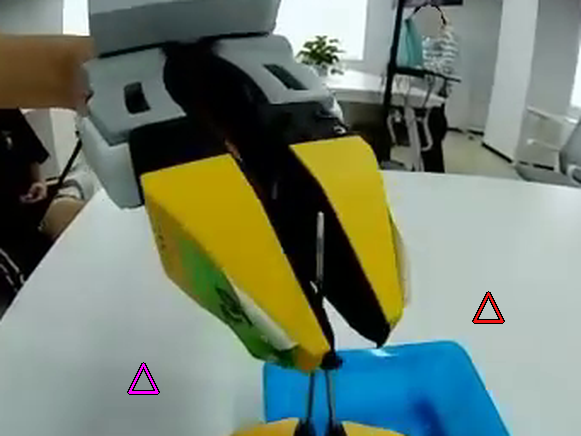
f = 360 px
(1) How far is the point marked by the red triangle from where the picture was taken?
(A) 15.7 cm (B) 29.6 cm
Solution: (B)
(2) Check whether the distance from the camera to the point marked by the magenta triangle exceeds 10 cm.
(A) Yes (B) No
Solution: (A)
